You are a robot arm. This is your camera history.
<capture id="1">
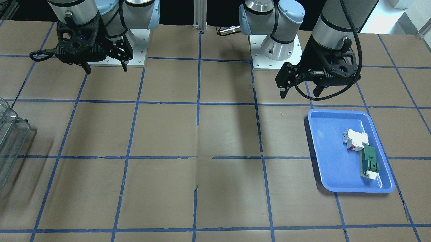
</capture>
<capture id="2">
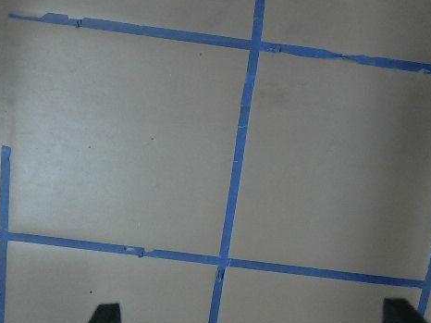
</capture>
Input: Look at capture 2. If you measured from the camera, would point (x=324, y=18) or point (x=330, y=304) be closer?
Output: point (x=324, y=18)
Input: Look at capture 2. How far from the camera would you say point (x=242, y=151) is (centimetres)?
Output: 46.0 cm
